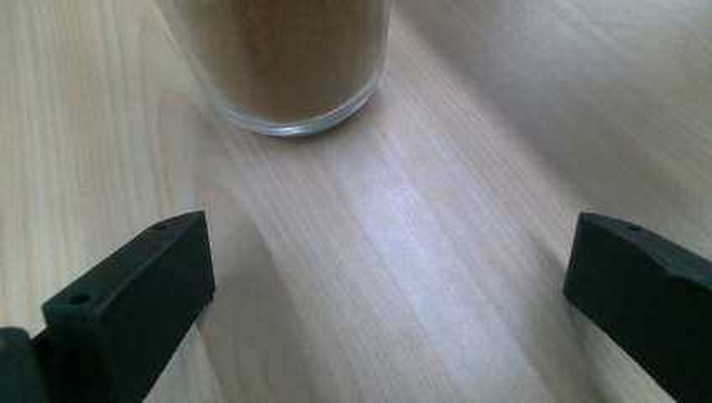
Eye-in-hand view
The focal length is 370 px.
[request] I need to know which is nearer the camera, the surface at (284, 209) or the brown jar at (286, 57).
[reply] Of the brown jar at (286, 57) and the surface at (284, 209), the one nearer the lens is the brown jar at (286, 57).
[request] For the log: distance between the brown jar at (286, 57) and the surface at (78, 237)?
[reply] Taking depth into account, the brown jar at (286, 57) and the surface at (78, 237) are 9.9cm apart.
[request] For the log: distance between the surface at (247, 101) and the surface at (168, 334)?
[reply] The segment joining the surface at (247, 101) and the surface at (168, 334) has a length of 8.7cm.
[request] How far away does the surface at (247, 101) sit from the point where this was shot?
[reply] The surface at (247, 101) lies at roughly 13.4cm from the camera.
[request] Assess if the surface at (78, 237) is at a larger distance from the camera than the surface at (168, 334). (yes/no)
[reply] yes
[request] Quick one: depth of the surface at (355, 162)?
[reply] The camera's distance to the surface at (355, 162) comes out to 14.6cm.
